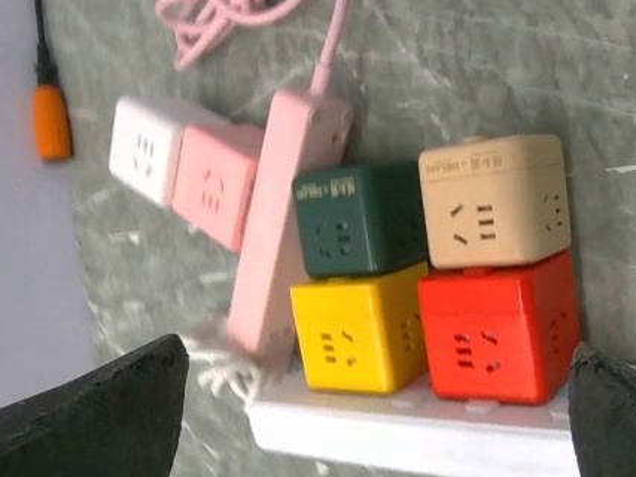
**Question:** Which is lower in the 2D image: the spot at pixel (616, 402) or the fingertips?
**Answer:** the spot at pixel (616, 402)

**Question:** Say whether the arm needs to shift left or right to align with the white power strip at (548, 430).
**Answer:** right

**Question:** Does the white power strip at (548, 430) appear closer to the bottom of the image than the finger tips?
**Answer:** yes

